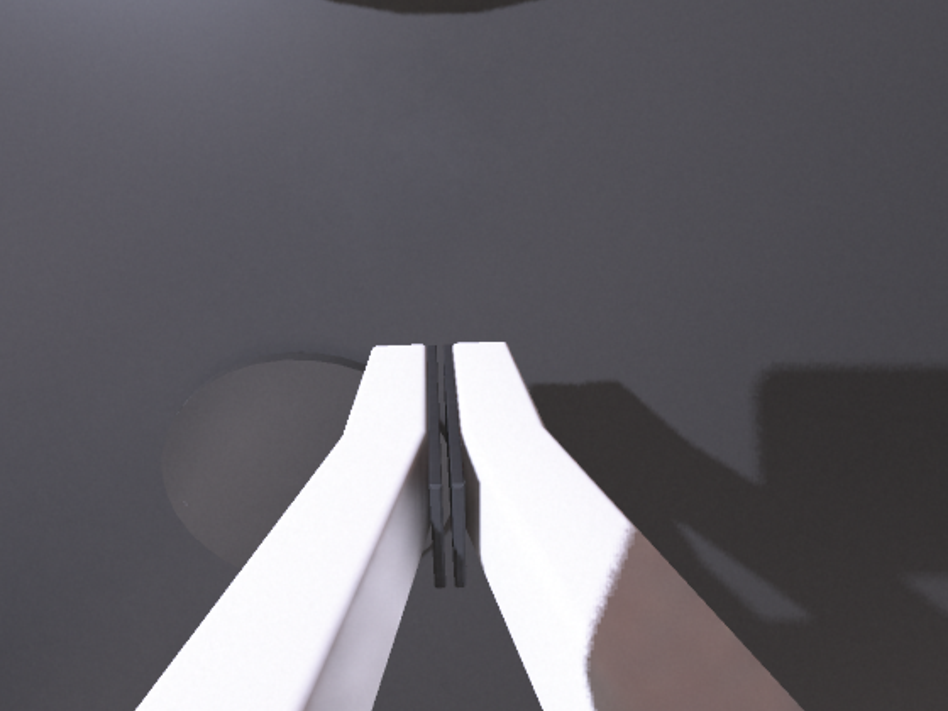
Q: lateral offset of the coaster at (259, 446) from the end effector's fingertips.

Left by 1.9 inches

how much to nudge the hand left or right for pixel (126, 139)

Left by 2.8 inches

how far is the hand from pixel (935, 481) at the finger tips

~6.8 inches

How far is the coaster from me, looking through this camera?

~6.3 inches

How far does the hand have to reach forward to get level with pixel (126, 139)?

~2.0 inches

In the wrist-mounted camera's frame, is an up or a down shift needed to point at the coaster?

Down

